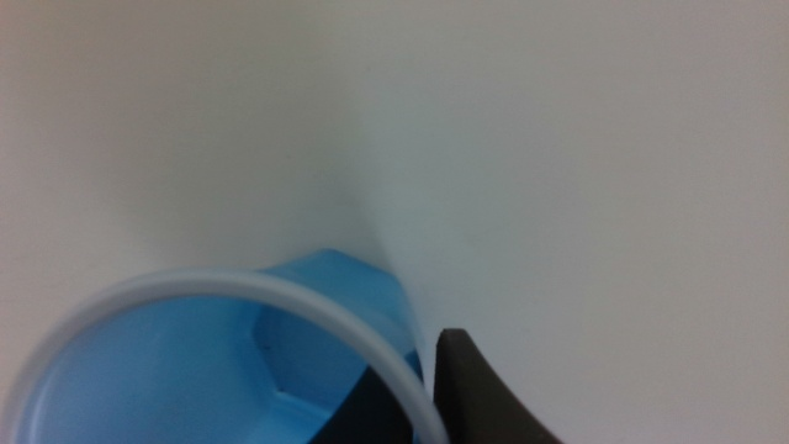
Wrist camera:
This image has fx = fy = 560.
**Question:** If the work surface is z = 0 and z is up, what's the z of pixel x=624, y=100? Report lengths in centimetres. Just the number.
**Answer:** 0.0

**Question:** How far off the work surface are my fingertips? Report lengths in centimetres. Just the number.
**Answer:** 5.6

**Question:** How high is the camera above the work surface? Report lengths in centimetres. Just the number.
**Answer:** 17.0

